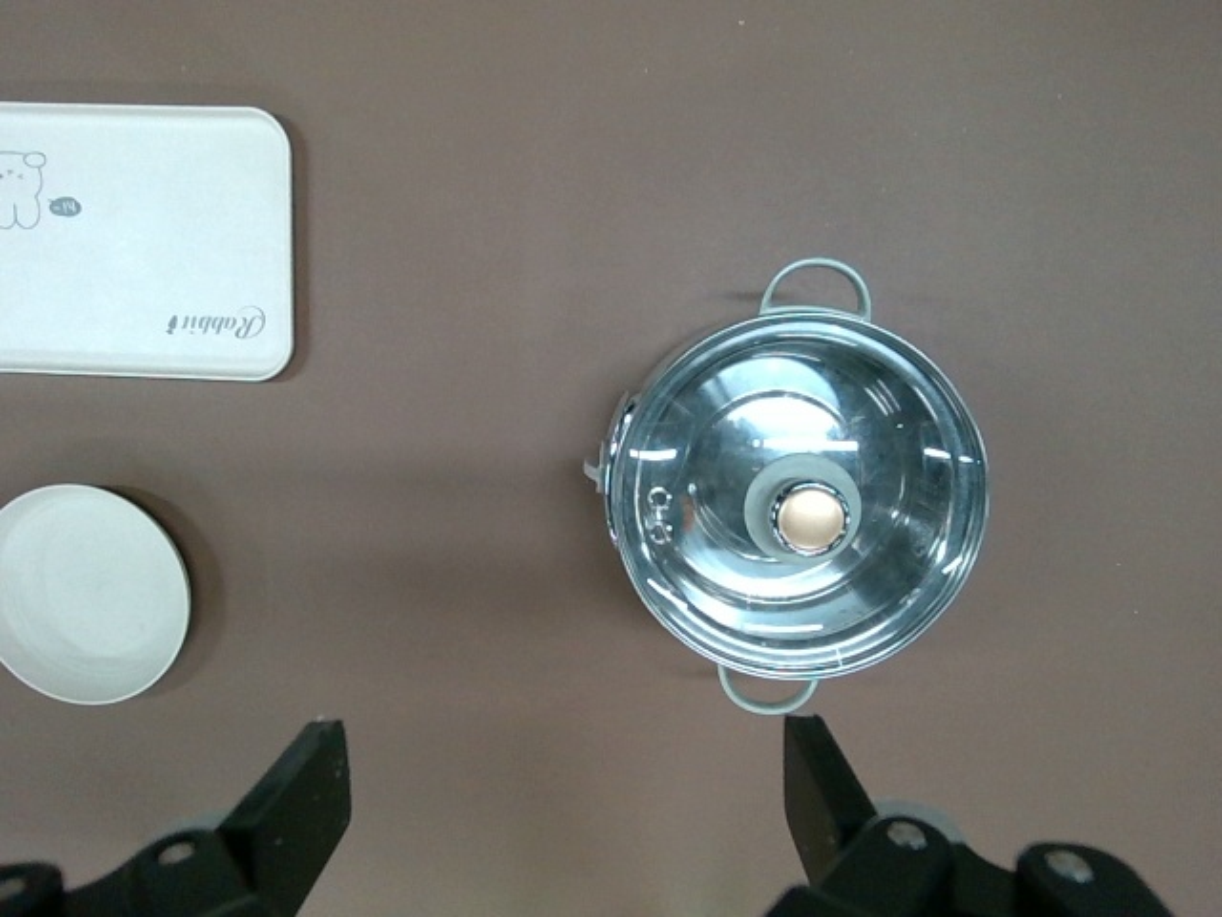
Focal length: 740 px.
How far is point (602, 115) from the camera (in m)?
0.583
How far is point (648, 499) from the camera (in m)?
0.492
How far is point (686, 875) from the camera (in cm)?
65.9
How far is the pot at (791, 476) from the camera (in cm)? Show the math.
Real span ~ 24.2 cm
Opposite edges: (650, 607), (946, 378)
Span in the image = sqrt((946 - 650)**2 + (607 - 378)**2) = 374 px
Distance = focal length * real span / span in the image = 740 * 24.2 / 374 = 47.9 cm
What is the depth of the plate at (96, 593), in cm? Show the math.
Real span ~ 19.8 cm
Opposite edges: (94, 488), (94, 703)
Span in the image = 703 - 488 = 215 px
Distance = focal length * real span / span in the image = 740 * 19.8 / 215 = 68.1 cm
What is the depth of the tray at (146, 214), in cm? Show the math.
Real span ~ 22.0 cm
Opposite edges: (146, 107), (146, 375)
Span in the image = 375 - 107 = 268 px
Distance = focal length * real span / span in the image = 740 * 22.0 / 268 = 60.7 cm
